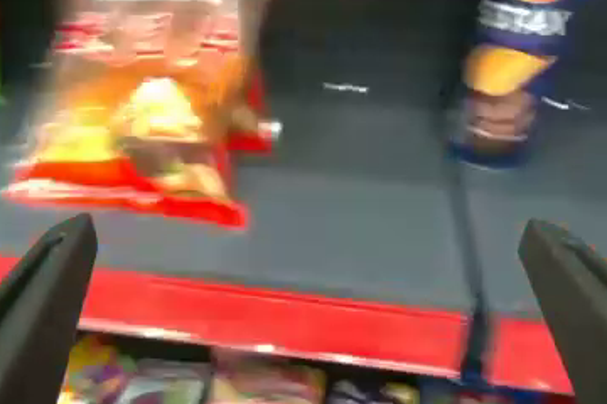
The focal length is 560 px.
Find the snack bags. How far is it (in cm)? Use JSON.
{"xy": [137, 133], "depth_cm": 39.1}
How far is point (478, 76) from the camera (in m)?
0.438
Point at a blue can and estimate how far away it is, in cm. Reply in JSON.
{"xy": [516, 49], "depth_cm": 40.9}
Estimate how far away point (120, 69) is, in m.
0.407
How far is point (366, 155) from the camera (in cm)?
48.9
